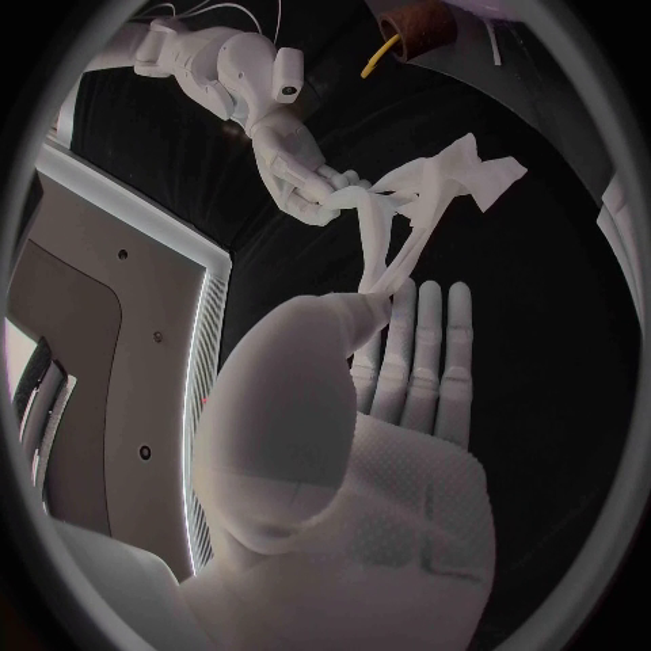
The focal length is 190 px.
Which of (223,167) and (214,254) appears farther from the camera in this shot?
(214,254)

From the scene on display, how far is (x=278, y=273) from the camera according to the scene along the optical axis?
97.5 cm

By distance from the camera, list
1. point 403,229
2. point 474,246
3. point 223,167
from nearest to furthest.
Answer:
point 474,246
point 403,229
point 223,167

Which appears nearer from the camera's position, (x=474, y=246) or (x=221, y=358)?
(x=474, y=246)

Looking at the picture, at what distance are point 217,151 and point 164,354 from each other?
44.41 inches

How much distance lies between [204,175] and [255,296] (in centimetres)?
83.2

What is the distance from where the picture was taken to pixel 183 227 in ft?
3.85

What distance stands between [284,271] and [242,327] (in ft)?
1.42

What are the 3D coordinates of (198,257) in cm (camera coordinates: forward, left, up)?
(126.5, 106.9, 46.5)

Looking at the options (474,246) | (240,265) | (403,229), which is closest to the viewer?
(474,246)

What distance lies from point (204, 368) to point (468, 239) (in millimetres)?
1533

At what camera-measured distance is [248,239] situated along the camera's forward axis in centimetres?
139.4

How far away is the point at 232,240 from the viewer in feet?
4.82

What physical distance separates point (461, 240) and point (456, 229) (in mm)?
35

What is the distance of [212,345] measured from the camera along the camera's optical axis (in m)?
1.23

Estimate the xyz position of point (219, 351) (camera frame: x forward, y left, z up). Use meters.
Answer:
(1.256, 0.829, -0.150)

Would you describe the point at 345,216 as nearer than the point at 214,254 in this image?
Yes

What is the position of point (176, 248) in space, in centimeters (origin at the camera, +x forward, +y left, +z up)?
(110.9, 117.9, 49.0)

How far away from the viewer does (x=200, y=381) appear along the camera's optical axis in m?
1.08

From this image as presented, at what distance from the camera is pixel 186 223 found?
46.81 inches

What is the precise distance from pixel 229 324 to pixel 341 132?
50.06 inches

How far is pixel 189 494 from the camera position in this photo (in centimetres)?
77.5

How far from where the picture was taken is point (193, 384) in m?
1.04
